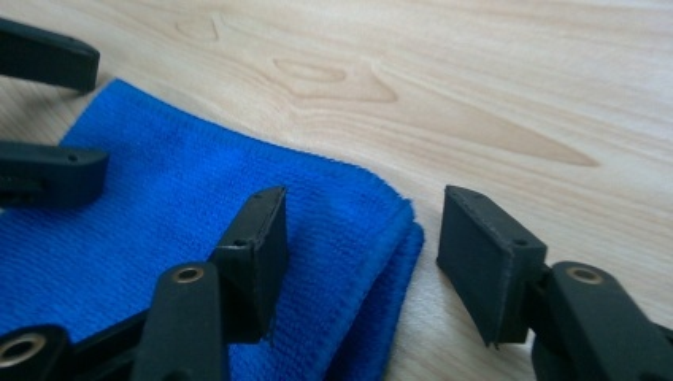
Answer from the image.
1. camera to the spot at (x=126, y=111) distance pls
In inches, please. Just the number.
5.3
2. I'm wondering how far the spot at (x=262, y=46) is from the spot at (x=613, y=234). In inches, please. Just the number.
6.2
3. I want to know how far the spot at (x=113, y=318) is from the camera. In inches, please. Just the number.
3.8
